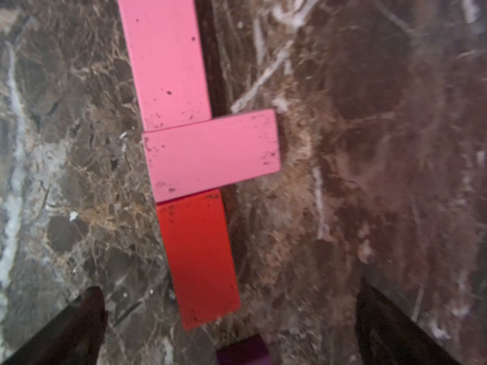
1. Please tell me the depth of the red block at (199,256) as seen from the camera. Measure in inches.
5.0
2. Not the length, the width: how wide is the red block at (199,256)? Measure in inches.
1.2
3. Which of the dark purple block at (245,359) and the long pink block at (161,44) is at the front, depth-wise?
long pink block
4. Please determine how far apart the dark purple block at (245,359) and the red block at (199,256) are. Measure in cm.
6.7
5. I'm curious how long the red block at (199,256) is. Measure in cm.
6.1
